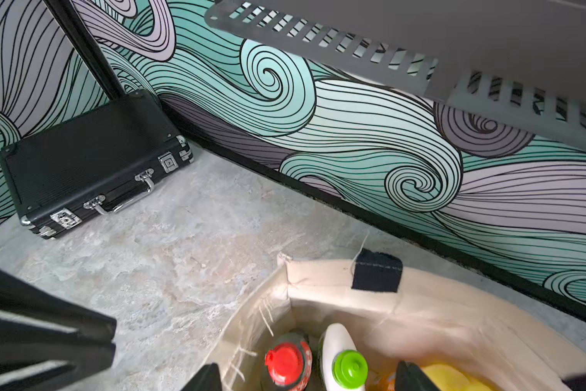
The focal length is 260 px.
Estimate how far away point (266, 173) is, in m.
0.583
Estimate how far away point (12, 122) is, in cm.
51.8
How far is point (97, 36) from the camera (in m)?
0.556
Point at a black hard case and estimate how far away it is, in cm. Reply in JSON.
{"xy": [90, 161], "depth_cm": 49.5}
